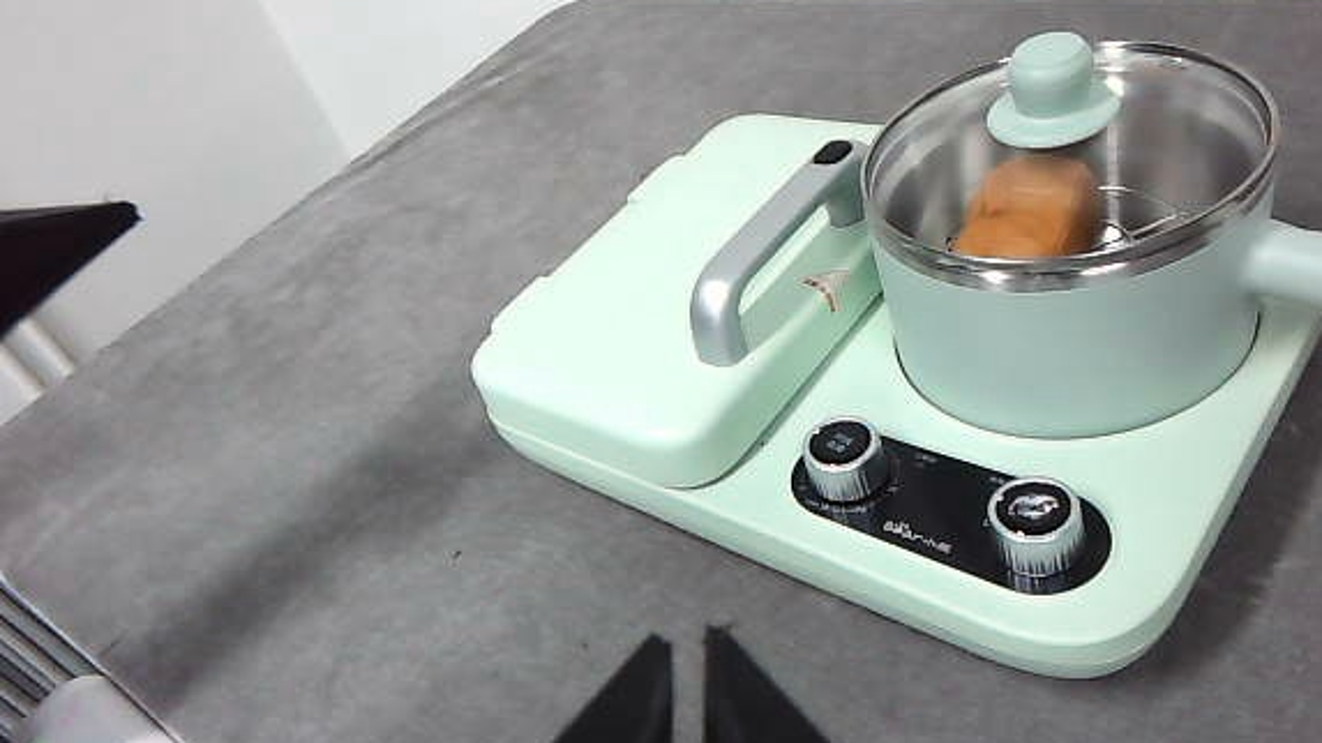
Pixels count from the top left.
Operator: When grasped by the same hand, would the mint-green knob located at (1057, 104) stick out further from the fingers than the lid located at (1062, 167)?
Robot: No
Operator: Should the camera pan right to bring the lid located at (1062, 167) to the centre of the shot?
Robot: Yes
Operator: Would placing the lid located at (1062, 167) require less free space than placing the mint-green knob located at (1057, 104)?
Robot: No
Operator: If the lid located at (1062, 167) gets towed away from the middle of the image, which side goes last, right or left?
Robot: Left
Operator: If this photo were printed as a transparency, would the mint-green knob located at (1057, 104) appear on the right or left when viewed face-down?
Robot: Left
